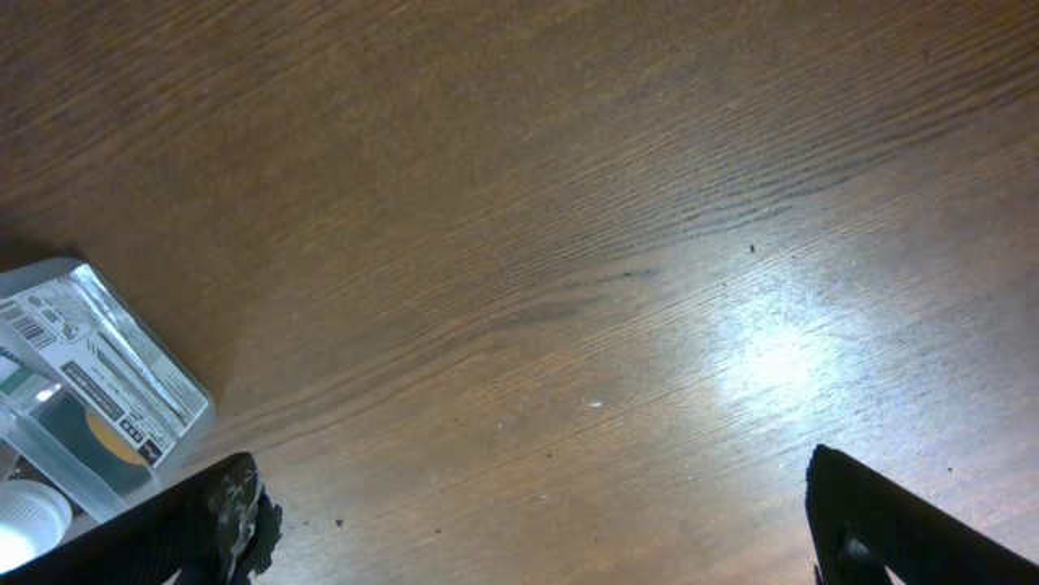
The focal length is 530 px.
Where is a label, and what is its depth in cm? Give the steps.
Pixel: (67, 316)
Endpoints: (39, 286), (184, 435)
Size in pixels = √((184 - 39)² + (435 - 286)²) = 208 px
Real size ≈ 9.0 cm
Depth = focal length × real size / size in pixels = 530 × 9.0 / 208 = 22.9 cm
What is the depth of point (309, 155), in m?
0.253
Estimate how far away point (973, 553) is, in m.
0.061
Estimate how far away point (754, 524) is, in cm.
35.3
